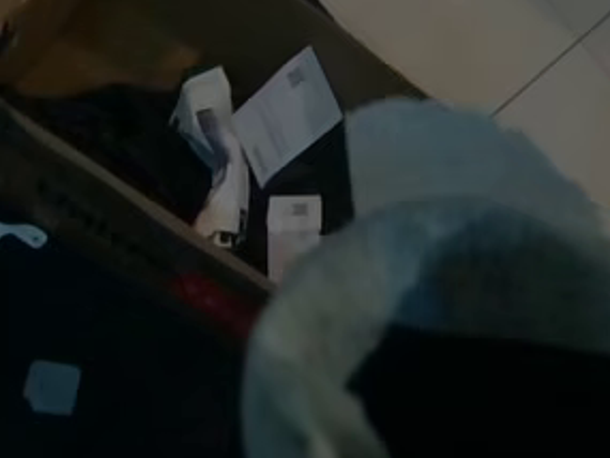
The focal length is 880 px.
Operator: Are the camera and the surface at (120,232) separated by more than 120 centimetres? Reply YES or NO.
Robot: NO
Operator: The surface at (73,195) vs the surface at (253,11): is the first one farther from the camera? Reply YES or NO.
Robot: NO
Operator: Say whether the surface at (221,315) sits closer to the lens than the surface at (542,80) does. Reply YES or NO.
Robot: YES
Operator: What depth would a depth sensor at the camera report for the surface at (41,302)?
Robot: 71.1 centimetres
